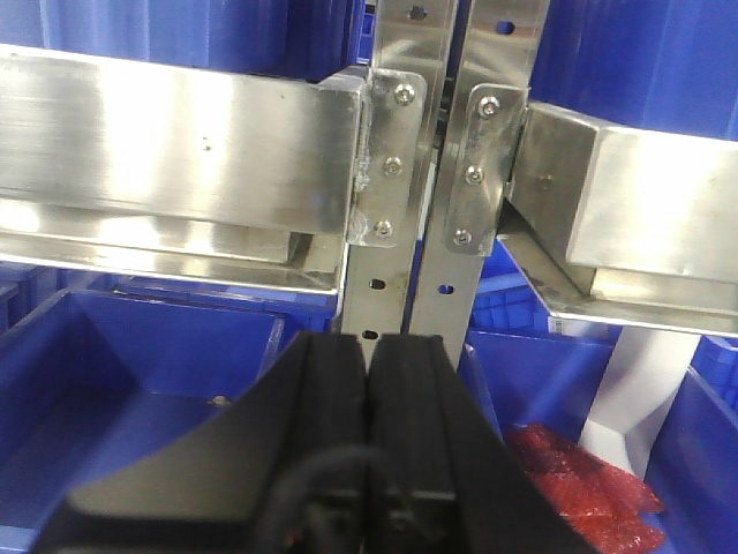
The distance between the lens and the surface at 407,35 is 359 mm.
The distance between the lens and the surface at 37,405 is 836 mm.
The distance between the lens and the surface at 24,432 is 808 mm.
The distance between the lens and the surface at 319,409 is 89 mm.
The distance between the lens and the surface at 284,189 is 260 mm.
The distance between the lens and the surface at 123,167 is 255 mm.
